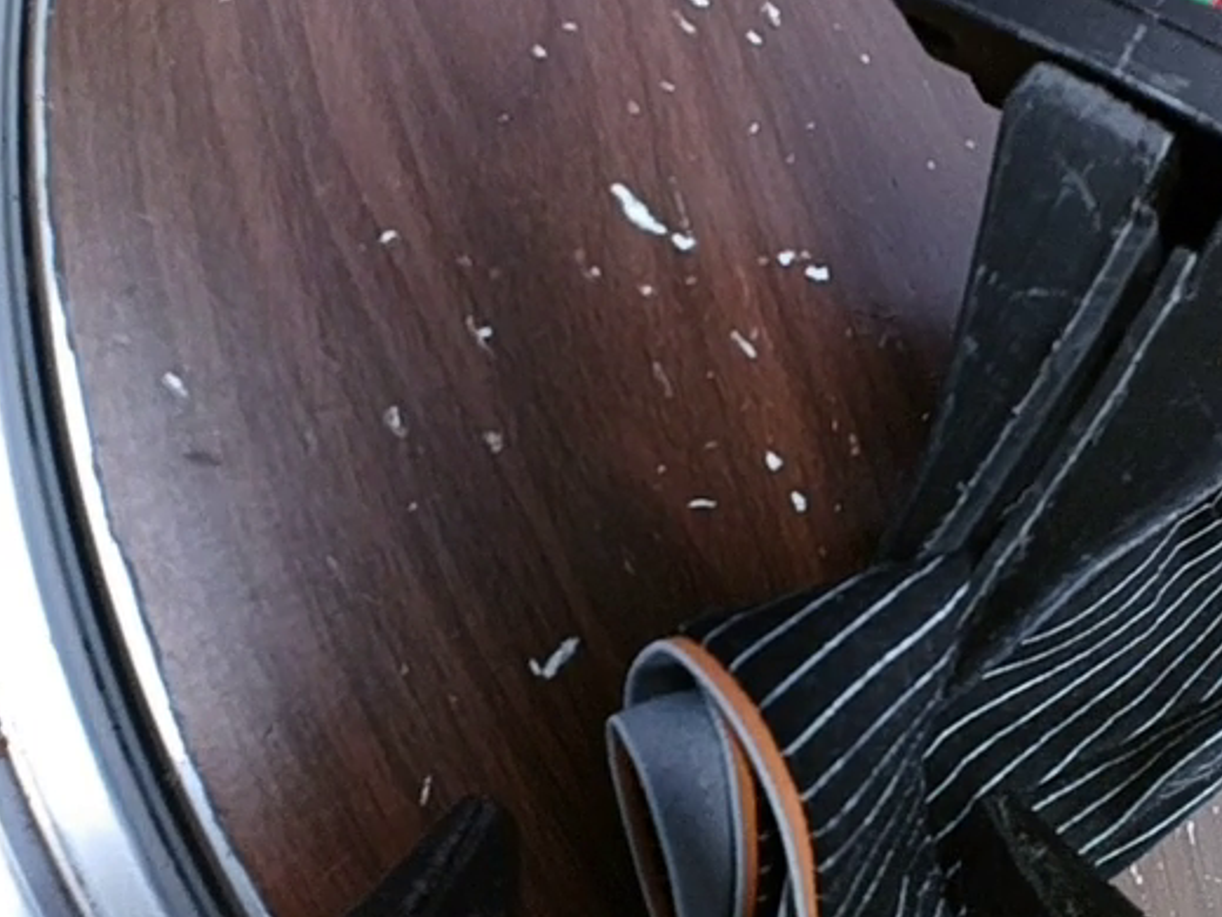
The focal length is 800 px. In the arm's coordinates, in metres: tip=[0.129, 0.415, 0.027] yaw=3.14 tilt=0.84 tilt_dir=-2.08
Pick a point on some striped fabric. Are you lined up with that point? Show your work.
Striped fabric: pixel (816, 760)
Where the gripper would land if lowered vertically: (737, 843)
Offset right in the image ≈ -0.006 m (measured parallel to the ground, though from here the point appears right of the landing spot)
Offset up in the image ≈ 0.015 m
Image right, in the arm's axes = (cos(yaw), sin(yaw)) = (cos(3.14), sin(3.14)) = (-1.000, 0.002)
Image up, in the arm's axes = (-sin(yaw), cos(yaw)) = (-0.002, -1.000)
Move = offset right * image right + offset up * image up = -0.006 * (-1.000, 0.002) + 0.015 * (-0.002, -1.000) = (0.006, -0.015) m
Target = tip + move = (0.129, 0.415) + (0.006, -0.015) = (0.135, 0.400) m
Length of the move = sqrt(0.006^2 + (-0.015)^2) = 0.016 m
Lined up (within 0.02 m)? 0.016 < 0.02, so yes
